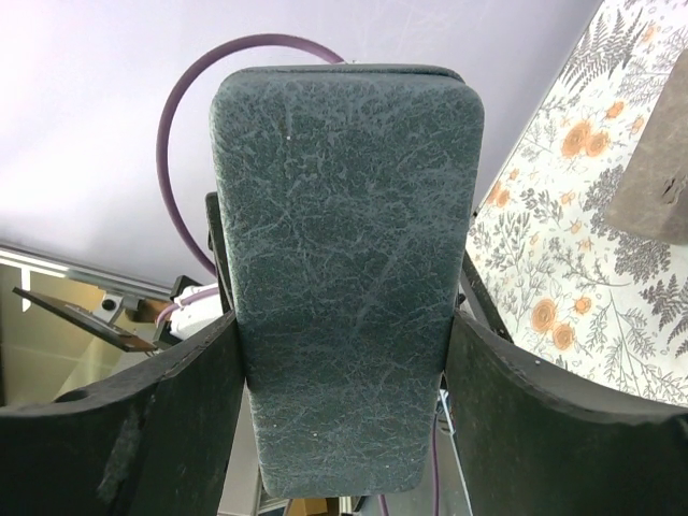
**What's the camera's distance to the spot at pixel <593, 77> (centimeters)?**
51.0

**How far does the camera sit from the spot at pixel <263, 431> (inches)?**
5.9

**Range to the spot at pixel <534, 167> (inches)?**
22.7

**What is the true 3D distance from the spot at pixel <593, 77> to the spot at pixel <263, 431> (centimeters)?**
56.7

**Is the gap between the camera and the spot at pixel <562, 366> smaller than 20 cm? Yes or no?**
no

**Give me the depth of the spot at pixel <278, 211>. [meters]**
0.107

